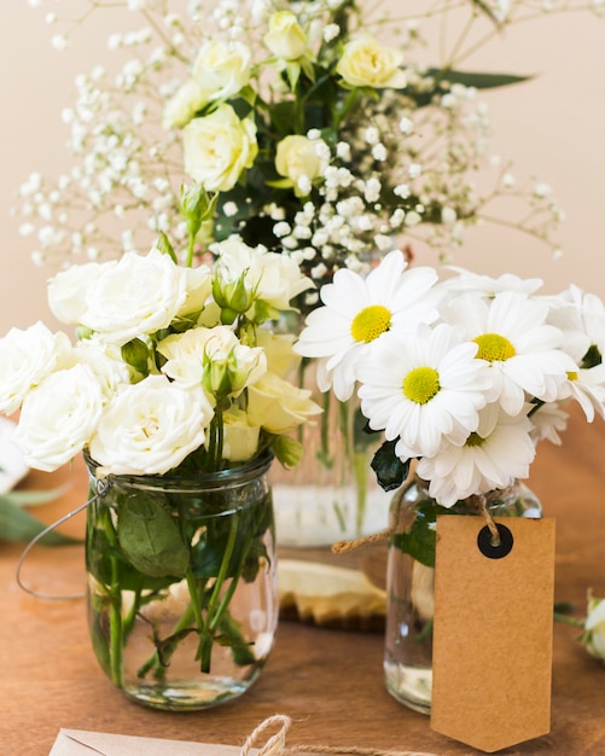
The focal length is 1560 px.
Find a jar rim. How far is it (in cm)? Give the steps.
Pixel: (188, 477)
Endpoints: (94, 477), (268, 467)
Apparent size = √((268 − 94)² + (477 − 467)²) = 174 px
Real size ≈ 7.3 cm
Distance from the camera = focal length × real size ÷ apparent size = 1560 × 7.3 ÷ 174 = 65.4 cm
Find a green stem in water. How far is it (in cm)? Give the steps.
Pixel: (215, 599)
Endpoints: (201, 669), (236, 513)
Apparent size = √((236 − 201)² + (669 − 513)²) = 160 px
Real size ≈ 7.0 cm
Distance from the camera = focal length × real size ÷ apparent size = 1560 × 7.0 ÷ 160 = 68.2 cm
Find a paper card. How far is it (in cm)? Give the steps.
Pixel: (492, 632)
Endpoints: (489, 750), (496, 518)
Apparent size = √((496 − 489)² + (750 − 518)²) = 232 px
Real size ≈ 9.9 cm
Distance from the camera = focal length × real size ÷ apparent size = 1560 × 9.9 ÷ 232 = 66.6 cm
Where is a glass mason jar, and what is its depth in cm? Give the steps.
Pixel: (182, 582)
Endpoints: (178, 708), (185, 478)
Apparent size = √((185 − 178)² + (708 − 478)²) = 230 px
Real size ≈ 10.1 cm
Distance from the camera = focal length × real size ÷ apparent size = 1560 × 10.1 ÷ 230 = 68.5 cm
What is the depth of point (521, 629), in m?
0.664
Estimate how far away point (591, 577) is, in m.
0.830
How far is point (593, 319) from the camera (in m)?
0.670
